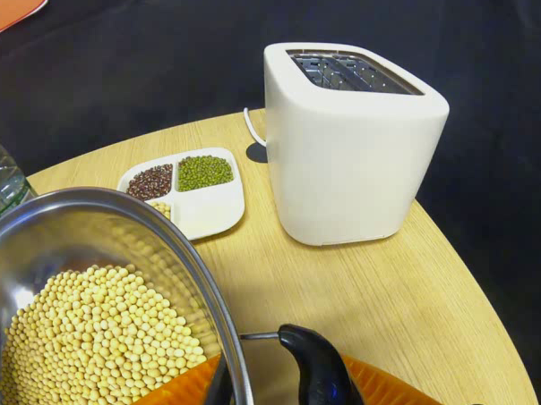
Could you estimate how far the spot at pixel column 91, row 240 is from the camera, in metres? 0.186 metres.
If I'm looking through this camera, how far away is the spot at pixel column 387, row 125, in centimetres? 16.6 centimetres.
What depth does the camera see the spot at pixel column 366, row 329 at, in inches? 8.1 inches.
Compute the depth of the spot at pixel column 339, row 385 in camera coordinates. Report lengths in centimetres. 9.3 centimetres.
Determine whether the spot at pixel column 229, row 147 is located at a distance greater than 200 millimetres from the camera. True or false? True.
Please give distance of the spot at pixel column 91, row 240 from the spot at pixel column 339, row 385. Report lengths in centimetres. 19.2 centimetres.
